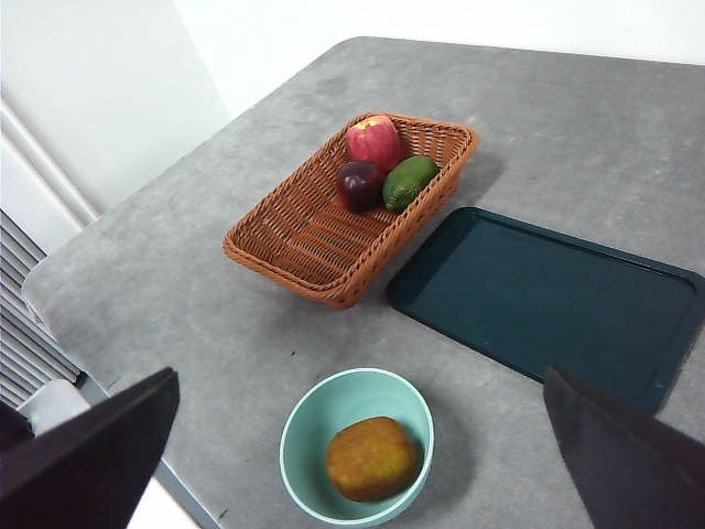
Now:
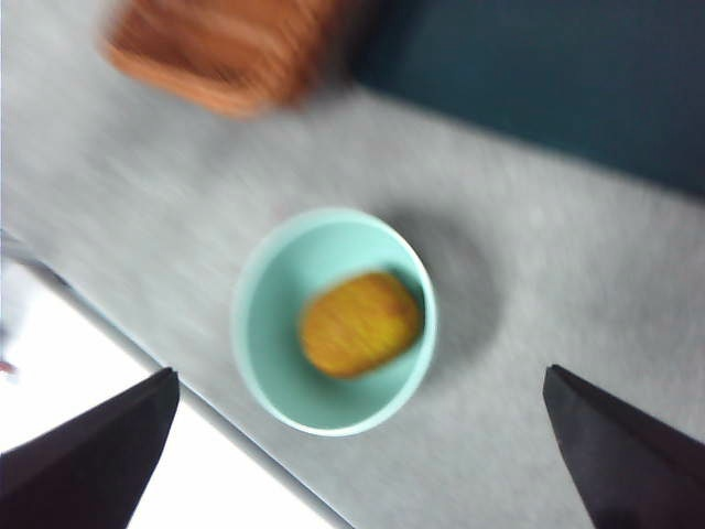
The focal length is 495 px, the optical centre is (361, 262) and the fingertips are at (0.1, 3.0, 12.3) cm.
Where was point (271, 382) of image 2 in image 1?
[297, 486]
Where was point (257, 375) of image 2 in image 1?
[289, 476]
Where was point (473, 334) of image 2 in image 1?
[452, 486]
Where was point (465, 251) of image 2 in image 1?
[451, 424]
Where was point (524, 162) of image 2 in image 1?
[497, 370]
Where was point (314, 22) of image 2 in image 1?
[381, 260]
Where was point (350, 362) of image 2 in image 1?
[364, 478]
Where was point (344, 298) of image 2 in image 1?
[366, 428]
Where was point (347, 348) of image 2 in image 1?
[363, 467]
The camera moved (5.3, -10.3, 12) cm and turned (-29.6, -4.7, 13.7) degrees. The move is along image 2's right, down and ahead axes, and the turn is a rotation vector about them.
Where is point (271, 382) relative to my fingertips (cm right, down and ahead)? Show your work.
In image 1: (297, 486)
Lens distortion: small
Corrected for the turn = (297, 486) rotated by (29.6, 4.7, -13.7) degrees = (363, 221)
Shift in y = 221 - 382 = -161 px
Pixels from centre = 221 - 262 = -41 px
Depth = (focal length × move down - pixels from centre × move ahead) / shift = (495 × (-10.3) - (-41) × 12) / (-161) = (-5098.5 - (-492)) / (-161) = -4606.5 / (-161) = 28.6 cm
Right of the camera = (x - centre x) × depth / focal length = (271 - 361) × 28.6 / 495 = -5.2 cm
Down from the camera = (y - centre y) × depth / focal length = (382 - 262) × 28.6 / 495 = 6.9 cm
From the fingertips = (right, down, depth) - fingertips = (-5.2, 6.9, 28.6) - (0.1, 3.0, 12.3) = (-5.3, 3.9, 16.3) cm
Between the fingers? no
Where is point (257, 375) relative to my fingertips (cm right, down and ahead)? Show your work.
In image 1: (289, 476)
Lens distortion: small
Corrected for the turn = (289, 476) rotated by (29.6, 4.7, -13.7) degrees = (353, 215)
Shift in y = 215 - 375 = -160 px
Pixels from centre = 215 - 262 = -47 px
Depth = (focal length × move down - pixels from centre × move ahead) / shift = (495 × (-10.3) - (-47) × 12) / (-160) = (-5098.5 - (-564)) / (-160) = -4534.5 / (-160) = 28.3 cm
Right of the camera = (x - centre x) × depth / focal length = (257 - 361) × 28.3 / 495 = -5.9 cm
Down from the camera = (y - centre y) × depth / focal length = (375 - 262) × 28.3 / 495 = 6.5 cm
From the fingertips = (right, down, depth) - fingertips = (-5.9, 6.5, 28.3) - (0.1, 3.0, 12.3) = (-6.0, 3.5, 16.0) cm
Between the fingers? no
